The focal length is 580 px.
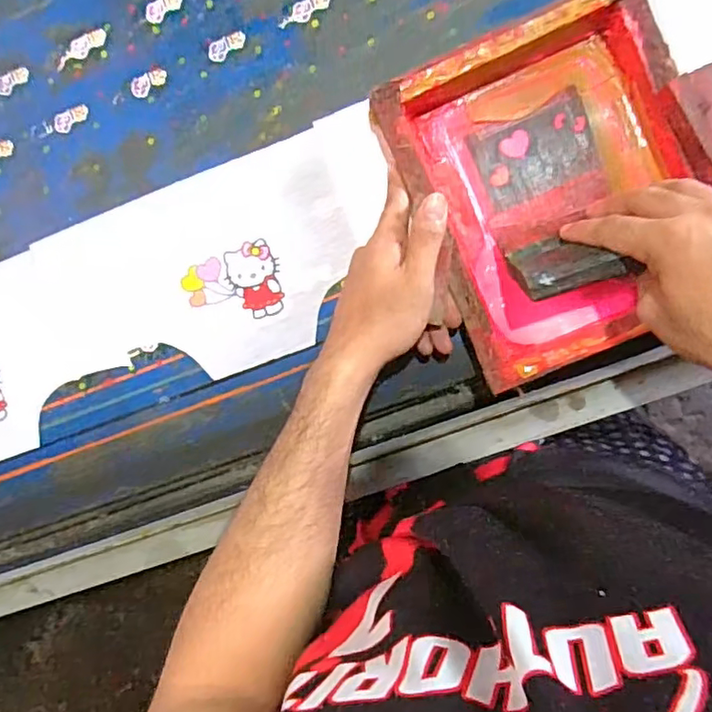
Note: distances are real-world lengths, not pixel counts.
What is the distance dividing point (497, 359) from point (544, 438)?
95 mm

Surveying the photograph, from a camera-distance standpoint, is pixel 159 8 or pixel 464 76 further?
pixel 159 8

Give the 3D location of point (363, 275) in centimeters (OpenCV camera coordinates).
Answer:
(0.6, -5.6, 40.8)

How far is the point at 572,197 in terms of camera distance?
18.13 inches

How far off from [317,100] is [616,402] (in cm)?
35.0

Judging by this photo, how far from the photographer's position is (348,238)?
0.486m

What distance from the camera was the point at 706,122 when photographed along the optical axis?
0.391m

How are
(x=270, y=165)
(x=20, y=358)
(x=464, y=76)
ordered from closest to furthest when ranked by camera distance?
1. (x=464, y=76)
2. (x=270, y=165)
3. (x=20, y=358)

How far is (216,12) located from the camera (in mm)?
496

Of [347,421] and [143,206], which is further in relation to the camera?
[143,206]

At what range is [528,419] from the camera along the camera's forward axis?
18.93 inches

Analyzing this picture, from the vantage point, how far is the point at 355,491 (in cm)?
49.0

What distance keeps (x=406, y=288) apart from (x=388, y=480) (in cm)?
17.8

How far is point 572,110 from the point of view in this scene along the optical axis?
45.6 cm

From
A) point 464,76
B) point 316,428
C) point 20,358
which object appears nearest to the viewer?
point 316,428

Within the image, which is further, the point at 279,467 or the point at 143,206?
the point at 143,206

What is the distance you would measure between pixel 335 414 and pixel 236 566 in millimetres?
116

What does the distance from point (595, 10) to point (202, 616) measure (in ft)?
1.611

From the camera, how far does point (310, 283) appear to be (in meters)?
0.493

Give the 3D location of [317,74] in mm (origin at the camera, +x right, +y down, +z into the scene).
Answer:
(-31, -230, 483)

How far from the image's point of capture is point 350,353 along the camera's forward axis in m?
0.397

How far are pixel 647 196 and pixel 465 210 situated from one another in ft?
0.471

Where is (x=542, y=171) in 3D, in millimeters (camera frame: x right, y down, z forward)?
(149, -146, 463)
